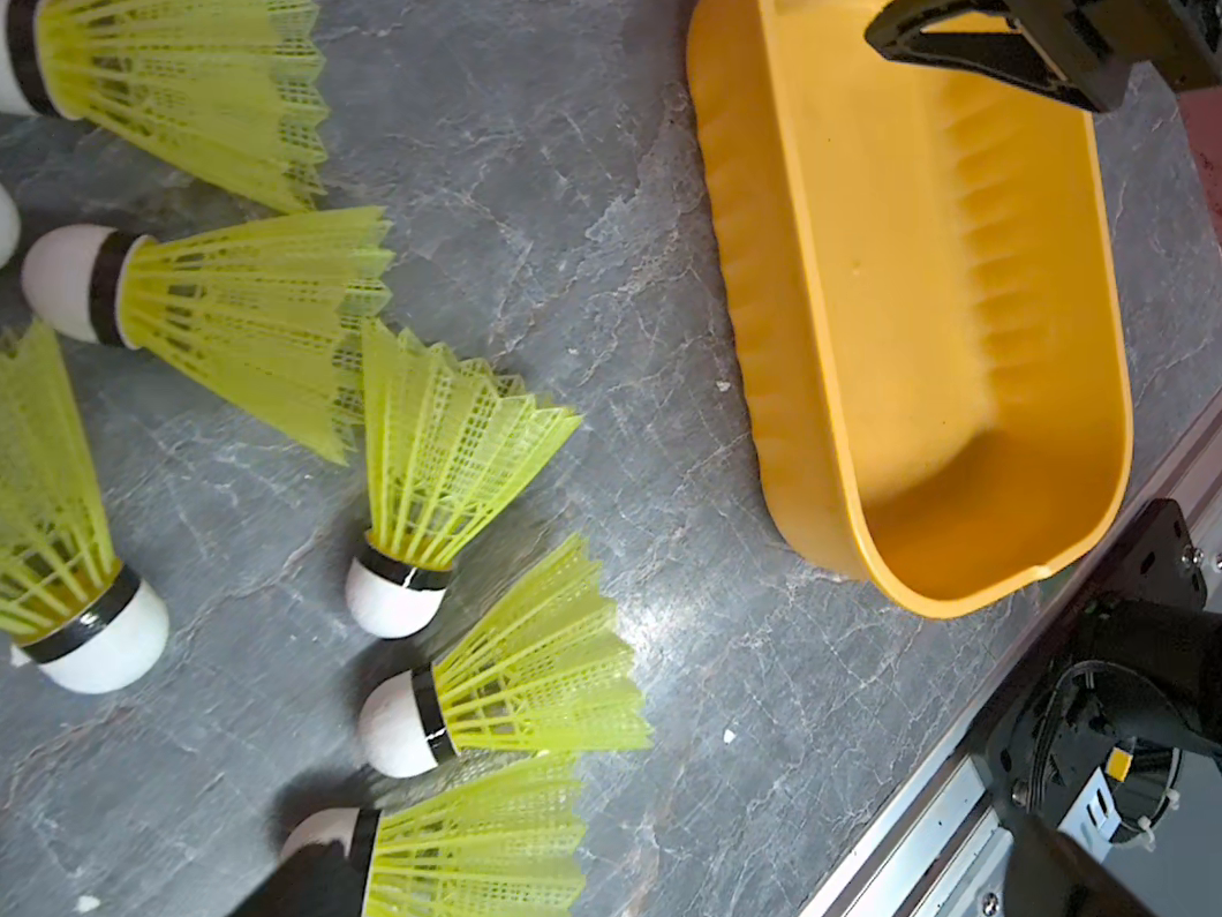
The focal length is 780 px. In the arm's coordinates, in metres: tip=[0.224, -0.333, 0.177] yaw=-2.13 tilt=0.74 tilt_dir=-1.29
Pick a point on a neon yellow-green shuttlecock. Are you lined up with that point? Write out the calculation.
Neon yellow-green shuttlecock: at (249, 303)
Spot straight below the gripper: (398, 644)
Gap right in the image: about -0.043 m
Gap up in the image: about 0.086 m
Image right, in the arm's axes = (cos(yaw), sin(yaw)) = (cos(-2.13), sin(-2.13)) = (-0.531, -0.848)
Image up, in the arm's axes = (-sin(yaw), cos(yaw)) = (0.848, -0.531)
Move = gap right * image right + gap up * image up = -0.043 * (-0.531, -0.848) + 0.086 * (0.848, -0.531) = (0.096, -0.009) m
Goal = tip + move = (0.224, -0.333) + (0.096, -0.009) = (0.320, -0.342) m
Distance to move = sqrt(0.096^2 + (-0.009)^2) = 0.096 m
Lined up (within 0.02 m)? 0.096 >= 0.02, so no
